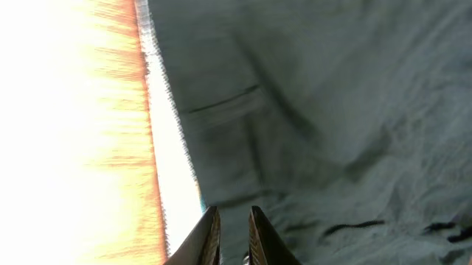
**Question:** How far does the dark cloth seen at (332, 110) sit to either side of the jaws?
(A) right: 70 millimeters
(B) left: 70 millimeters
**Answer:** (A)

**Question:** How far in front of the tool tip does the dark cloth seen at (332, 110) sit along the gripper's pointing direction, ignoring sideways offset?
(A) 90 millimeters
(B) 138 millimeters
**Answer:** (A)

